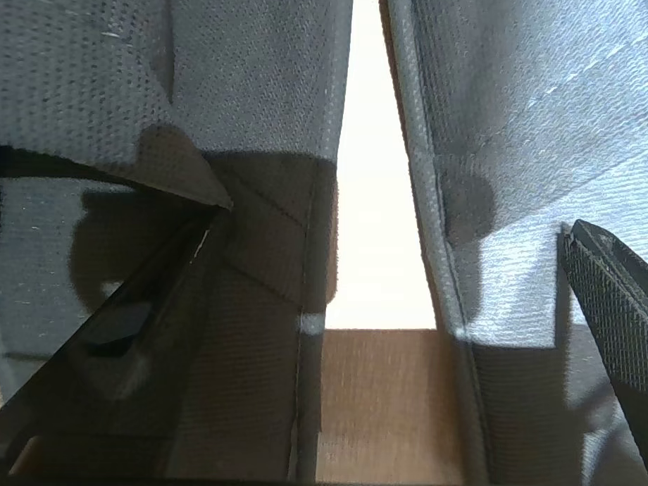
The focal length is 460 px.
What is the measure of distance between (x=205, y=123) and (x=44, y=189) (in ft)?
0.13

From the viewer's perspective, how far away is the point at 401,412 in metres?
0.13

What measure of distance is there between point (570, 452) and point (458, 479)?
0.03 m

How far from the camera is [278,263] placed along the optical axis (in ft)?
0.38

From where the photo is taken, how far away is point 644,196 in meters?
0.12

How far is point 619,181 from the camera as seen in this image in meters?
0.13

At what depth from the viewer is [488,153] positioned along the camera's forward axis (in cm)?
11.1

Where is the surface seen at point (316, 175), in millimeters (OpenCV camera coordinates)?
(-1, -17, 113)

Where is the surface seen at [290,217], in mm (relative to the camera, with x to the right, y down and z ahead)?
(-8, -6, 114)

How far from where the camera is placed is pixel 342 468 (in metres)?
0.13

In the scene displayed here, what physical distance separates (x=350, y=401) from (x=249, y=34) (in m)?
0.10

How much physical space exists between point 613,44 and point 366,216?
71 mm

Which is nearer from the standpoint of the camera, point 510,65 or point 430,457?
point 510,65

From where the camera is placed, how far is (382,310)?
12.3cm

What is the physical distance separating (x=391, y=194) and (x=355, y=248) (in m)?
0.02

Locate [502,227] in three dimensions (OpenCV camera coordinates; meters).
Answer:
(0.046, -0.004, 0.115)

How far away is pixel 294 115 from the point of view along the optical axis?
112 mm

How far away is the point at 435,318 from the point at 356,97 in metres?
0.06

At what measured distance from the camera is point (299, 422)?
12.0cm
